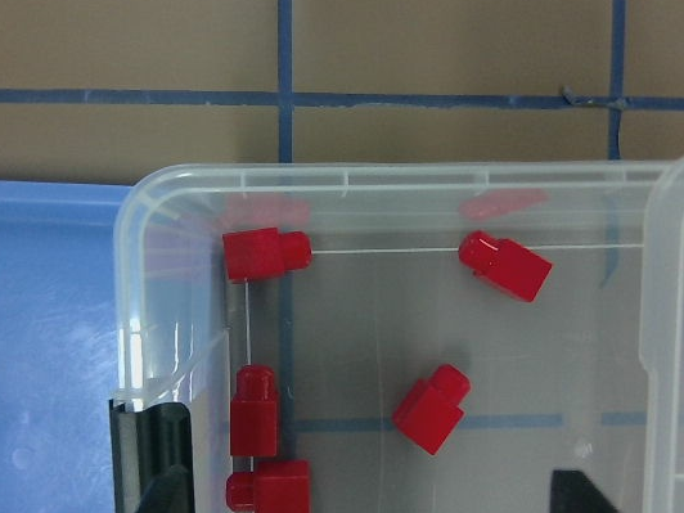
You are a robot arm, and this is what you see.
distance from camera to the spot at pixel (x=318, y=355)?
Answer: 423 mm
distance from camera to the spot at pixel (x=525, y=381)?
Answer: 437 mm
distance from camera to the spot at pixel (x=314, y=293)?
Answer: 422 mm
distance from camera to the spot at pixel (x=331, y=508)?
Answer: 426 mm
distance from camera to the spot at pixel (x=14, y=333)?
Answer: 406 mm
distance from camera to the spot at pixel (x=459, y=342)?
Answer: 432 mm
